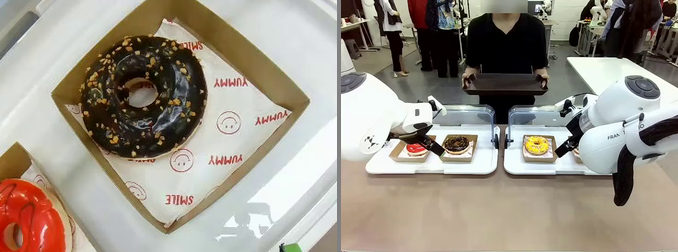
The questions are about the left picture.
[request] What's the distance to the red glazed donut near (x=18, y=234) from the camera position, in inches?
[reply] In this image, the depth of the red glazed donut near (x=18, y=234) is roughly 9.4 inches.
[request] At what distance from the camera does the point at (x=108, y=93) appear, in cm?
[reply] The point at (x=108, y=93) is at a depth of 23.4 centimetres.
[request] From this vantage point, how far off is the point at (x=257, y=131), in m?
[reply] From the lens, the point at (x=257, y=131) is about 0.231 metres away.
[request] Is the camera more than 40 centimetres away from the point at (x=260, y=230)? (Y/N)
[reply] N.
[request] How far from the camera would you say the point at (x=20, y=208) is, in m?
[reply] The camera sees the point at (x=20, y=208) at a depth of 0.224 metres.
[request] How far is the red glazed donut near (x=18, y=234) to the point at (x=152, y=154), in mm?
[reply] The direct distance between the red glazed donut near (x=18, y=234) and the point at (x=152, y=154) works out to 128 millimetres.
